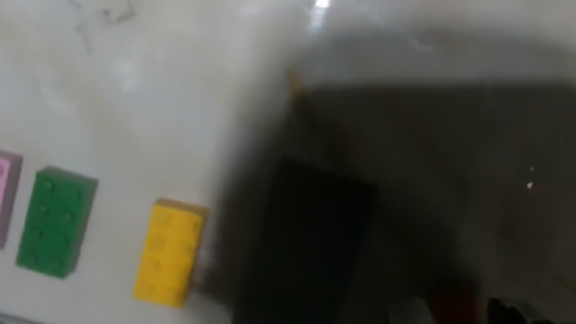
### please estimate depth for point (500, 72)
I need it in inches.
Roughly 8.2 in.

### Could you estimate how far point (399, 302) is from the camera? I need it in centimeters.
Roughly 22.4 cm.

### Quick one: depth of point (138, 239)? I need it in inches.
Roughly 8.9 in.

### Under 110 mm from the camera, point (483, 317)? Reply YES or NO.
NO.

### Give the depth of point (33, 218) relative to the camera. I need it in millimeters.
Roughly 218 mm.

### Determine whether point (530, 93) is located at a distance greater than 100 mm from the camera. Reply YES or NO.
YES.

